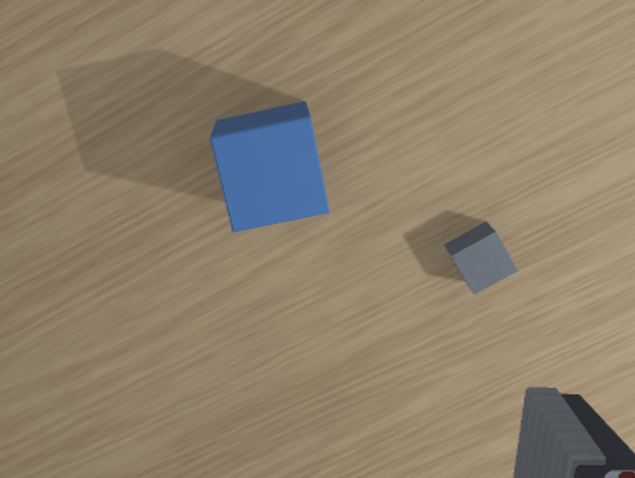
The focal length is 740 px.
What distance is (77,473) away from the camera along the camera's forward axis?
47.9 centimetres

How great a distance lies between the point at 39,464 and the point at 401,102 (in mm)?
323

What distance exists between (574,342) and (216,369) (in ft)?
0.72

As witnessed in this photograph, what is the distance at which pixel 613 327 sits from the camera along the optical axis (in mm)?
467

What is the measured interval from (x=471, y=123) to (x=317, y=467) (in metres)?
0.24

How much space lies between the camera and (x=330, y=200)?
429mm

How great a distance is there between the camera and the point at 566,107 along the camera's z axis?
420 mm

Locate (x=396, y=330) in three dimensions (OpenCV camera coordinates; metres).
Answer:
(0.048, 0.055, 0.459)

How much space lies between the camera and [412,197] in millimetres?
432

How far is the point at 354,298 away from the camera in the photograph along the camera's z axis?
450 millimetres

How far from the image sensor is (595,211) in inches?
17.39

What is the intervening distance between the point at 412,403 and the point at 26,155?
0.914 feet

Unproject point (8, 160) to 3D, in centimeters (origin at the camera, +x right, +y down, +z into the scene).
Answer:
(-17.6, -4.5, 41.0)

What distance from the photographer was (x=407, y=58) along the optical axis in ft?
1.33
